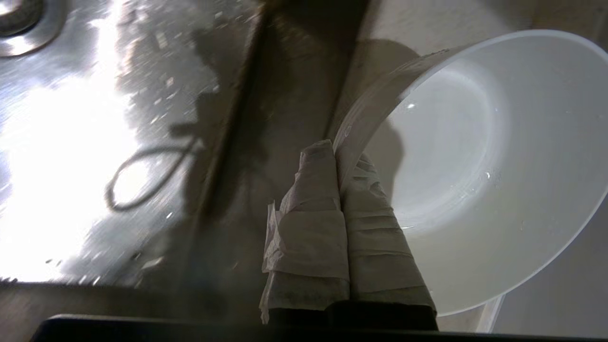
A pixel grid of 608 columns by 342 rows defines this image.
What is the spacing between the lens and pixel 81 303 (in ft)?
1.100

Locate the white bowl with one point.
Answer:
[475, 166]

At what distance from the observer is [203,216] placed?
0.381 m

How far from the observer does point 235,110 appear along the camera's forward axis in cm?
38.4
